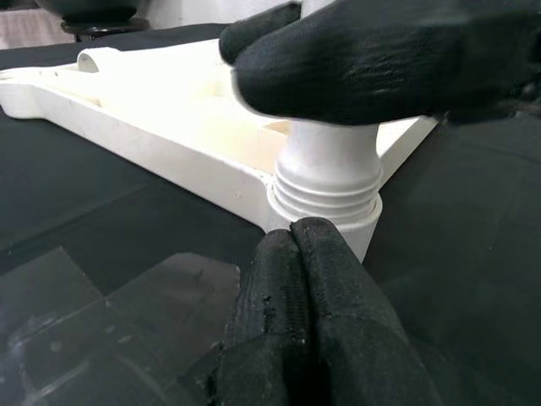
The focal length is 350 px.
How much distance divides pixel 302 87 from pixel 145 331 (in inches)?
4.38

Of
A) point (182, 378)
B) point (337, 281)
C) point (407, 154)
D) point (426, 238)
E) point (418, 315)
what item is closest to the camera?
point (337, 281)

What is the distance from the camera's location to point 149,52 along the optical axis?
34.3 centimetres

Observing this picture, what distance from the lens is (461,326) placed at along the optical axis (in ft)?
0.459

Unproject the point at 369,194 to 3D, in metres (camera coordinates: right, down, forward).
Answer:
(0.039, -0.004, 0.139)

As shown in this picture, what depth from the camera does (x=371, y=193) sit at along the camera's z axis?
14.0 centimetres

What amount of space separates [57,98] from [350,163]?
253mm

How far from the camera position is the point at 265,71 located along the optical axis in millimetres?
71

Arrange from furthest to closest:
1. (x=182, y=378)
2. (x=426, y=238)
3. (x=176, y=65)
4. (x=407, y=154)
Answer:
(x=176, y=65), (x=407, y=154), (x=426, y=238), (x=182, y=378)

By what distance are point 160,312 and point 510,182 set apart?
9.76 inches

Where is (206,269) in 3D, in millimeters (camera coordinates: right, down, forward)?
(-32, 30, 159)

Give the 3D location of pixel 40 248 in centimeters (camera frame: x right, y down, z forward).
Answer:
(-11.6, 2.2, 16.8)

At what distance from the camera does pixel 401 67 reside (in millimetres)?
67

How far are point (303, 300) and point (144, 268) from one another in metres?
0.117

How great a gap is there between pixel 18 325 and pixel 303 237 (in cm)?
12.5

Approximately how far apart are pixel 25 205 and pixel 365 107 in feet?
0.682

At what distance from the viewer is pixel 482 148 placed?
0.288m

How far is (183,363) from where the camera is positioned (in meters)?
0.123

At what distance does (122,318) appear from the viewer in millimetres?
137

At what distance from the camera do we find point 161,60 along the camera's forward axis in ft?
1.111

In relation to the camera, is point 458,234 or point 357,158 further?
point 458,234

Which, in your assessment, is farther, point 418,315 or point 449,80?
point 418,315

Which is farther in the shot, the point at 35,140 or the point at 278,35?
the point at 35,140
